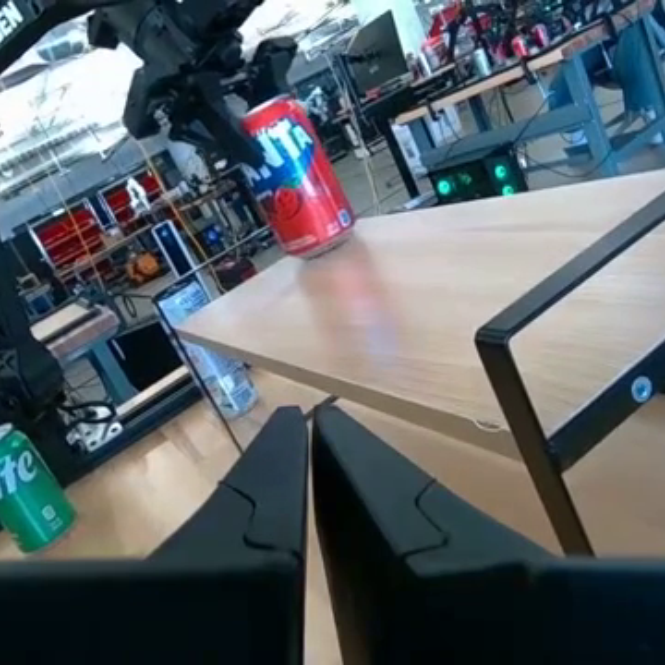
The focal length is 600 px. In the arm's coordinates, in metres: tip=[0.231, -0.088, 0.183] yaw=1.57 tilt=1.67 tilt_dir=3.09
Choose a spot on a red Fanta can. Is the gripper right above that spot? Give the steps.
Red Fanta can: at (298, 193)
Where the gripper would land: (413, 641)
Gap right in the image ≈ 0.039 m (measured parallel to the ground, though from here the point appears left of the landing spot)
Gap up in the image ≈ 0.379 m
Image right, in the arm's axes = (cos(yaw), sin(yaw)) = (cos(1.57), sin(1.57)) = (0.001, 1.000)
Image up, in the arm's axes = (-sin(yaw), cos(yaw)) = (-1.000, 0.001)
Move = gap right · image right + gap up · image up = 0.039 · (0.001, 1.000) + 0.379 · (-1.000, 0.001) = (-0.379, 0.039) m
Goal = tip + move = (0.231, -0.088) + (-0.379, 0.039) = (-0.148, -0.049) m
Distance to move = √((-0.379)² + 0.039²) = 0.381 m
Lined up (within 0.02 m)? 0.381 ≥ 0.02, so no
